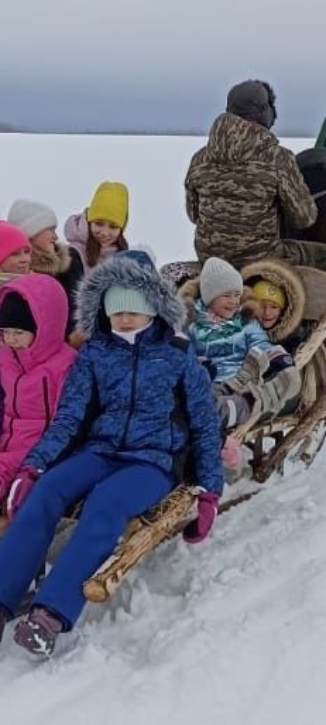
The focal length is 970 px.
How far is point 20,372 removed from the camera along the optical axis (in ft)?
12.8

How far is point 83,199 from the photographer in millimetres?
17478

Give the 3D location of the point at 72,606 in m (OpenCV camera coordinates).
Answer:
(-0.29, 0.80, 3.17)

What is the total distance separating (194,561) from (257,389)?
0.82 metres

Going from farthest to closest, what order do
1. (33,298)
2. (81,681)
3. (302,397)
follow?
(302,397) → (33,298) → (81,681)

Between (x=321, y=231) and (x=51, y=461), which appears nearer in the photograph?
(x=51, y=461)

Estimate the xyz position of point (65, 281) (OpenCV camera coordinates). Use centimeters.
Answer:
(-50, -41, 496)

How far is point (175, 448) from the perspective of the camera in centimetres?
371

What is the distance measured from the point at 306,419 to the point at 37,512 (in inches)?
66.3

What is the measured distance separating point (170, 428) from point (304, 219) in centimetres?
194

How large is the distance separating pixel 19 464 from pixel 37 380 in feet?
1.18

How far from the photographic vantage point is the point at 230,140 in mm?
4998

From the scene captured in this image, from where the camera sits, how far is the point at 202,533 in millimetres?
3711

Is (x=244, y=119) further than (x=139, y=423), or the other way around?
(x=244, y=119)

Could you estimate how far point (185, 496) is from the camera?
365cm

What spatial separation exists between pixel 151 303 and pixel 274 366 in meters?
1.05

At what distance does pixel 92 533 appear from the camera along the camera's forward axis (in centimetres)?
329

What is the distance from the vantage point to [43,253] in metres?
4.79

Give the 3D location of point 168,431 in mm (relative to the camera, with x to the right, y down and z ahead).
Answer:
(22, 264, 3691)

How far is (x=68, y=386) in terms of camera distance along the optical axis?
12.2ft

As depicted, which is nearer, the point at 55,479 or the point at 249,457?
the point at 55,479

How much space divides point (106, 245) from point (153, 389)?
5.11 ft

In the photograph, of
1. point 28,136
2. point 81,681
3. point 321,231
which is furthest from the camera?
point 28,136
